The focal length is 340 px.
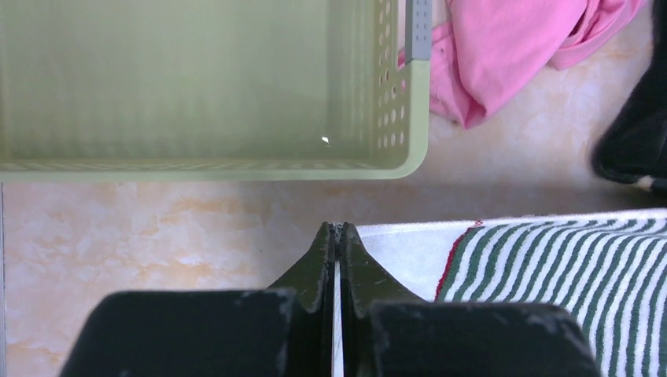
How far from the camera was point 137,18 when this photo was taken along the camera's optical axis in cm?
24.5

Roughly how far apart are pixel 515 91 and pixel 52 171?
0.287m

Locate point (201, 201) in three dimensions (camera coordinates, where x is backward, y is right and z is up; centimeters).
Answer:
(-26.0, -10.5, -1.0)

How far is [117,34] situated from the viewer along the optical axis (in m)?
0.244

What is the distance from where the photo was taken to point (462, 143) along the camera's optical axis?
0.904ft

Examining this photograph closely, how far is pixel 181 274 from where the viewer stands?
263mm

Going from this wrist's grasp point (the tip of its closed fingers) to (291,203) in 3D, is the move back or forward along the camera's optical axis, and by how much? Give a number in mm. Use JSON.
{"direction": "forward", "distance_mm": 117}

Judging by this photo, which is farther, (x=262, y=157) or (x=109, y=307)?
(x=262, y=157)

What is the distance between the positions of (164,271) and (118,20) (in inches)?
7.45

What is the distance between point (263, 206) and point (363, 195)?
0.079 m

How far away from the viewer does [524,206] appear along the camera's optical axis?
0.933ft

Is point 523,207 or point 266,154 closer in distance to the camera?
point 266,154

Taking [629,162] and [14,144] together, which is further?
[629,162]

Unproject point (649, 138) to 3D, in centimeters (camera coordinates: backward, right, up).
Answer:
(-25.7, 23.7, 3.8)

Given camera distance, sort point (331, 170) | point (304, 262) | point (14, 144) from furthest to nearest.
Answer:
point (14, 144) → point (331, 170) → point (304, 262)

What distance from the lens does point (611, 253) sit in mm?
276

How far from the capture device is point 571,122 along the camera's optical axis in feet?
0.927

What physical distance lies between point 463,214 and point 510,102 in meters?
0.099

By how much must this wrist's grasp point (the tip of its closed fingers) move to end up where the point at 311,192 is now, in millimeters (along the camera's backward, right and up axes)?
(-118, -21, 16)

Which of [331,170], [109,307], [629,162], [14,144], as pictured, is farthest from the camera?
[629,162]

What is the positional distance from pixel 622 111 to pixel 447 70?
16.4 cm

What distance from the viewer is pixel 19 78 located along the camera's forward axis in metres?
0.241

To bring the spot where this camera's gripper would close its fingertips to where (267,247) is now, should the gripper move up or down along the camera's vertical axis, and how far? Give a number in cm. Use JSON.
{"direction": "down", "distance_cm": 2.7}

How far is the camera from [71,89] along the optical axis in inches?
9.60

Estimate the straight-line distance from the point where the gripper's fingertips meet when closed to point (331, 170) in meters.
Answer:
0.045

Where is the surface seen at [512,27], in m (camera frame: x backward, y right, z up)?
(-0.233, 0.120, 0.111)

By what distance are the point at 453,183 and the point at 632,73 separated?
18.1cm
